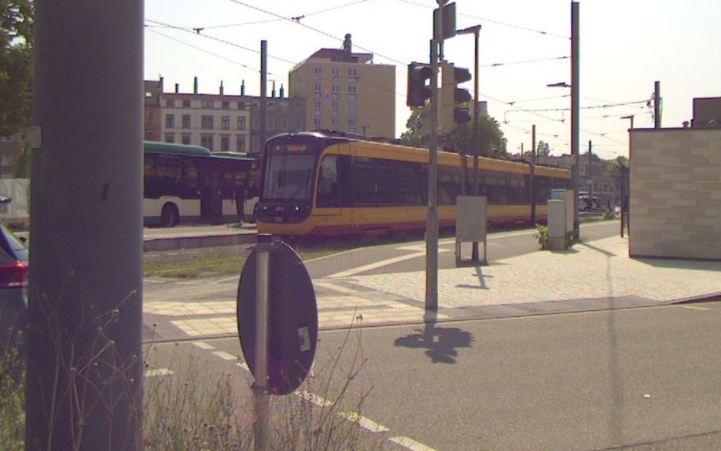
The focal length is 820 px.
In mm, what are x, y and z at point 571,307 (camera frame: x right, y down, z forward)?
(2773, 1024, 11144)

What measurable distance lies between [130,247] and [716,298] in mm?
11272

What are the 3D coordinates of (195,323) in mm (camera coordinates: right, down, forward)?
(-1818, 1032, 9051)

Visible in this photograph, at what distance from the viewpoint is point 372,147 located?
27.9 meters

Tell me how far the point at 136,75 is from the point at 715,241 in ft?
60.2

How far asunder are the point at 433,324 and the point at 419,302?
5.18 feet

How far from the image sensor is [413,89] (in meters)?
10.9

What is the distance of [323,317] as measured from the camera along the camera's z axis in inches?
393

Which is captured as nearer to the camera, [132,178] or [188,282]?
[132,178]

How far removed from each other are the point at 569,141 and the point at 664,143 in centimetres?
648

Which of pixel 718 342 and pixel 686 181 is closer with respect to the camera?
pixel 718 342

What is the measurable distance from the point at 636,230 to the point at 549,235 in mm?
2102

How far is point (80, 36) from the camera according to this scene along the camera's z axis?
2.35 meters

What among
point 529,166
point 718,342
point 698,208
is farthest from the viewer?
point 529,166

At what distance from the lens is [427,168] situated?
11.2m

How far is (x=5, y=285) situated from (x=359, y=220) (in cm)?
2285

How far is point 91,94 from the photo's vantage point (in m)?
2.39

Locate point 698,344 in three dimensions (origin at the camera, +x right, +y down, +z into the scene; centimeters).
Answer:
(323, 109, 819)

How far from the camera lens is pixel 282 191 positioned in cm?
2534

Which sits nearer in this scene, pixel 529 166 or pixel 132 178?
pixel 132 178

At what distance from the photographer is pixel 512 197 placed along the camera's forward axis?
141ft

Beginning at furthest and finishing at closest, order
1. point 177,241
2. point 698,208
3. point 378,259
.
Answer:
1. point 177,241
2. point 698,208
3. point 378,259

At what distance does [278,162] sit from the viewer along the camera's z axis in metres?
25.8
